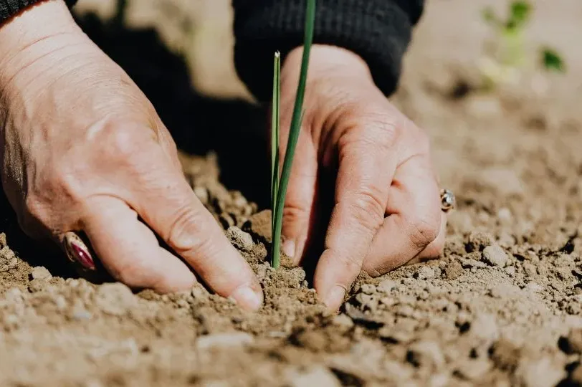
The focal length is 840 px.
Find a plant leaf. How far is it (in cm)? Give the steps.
Position in the image: (275, 136)
Edges: (272, 231), (277, 51)
Span in the image = sqrt((277 - 272)^2 + (231 - 51)^2) = 180 px
True span: about 8.3 cm
Distance from the camera = focal length * true span / span in the image = 840 * 8.3 / 180 = 38.7 cm
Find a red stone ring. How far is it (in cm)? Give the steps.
Position in the image: (78, 251)
Edges: (64, 233), (92, 269)
Span in the image = sqrt((92 - 64)^2 + (269 - 233)^2) = 46 px
True span: about 2.0 cm
Distance from the camera = focal length * true span / span in the image = 840 * 2.0 / 46 = 36.5 cm
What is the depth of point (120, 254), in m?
0.358
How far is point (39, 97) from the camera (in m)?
0.393
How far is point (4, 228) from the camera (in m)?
0.430
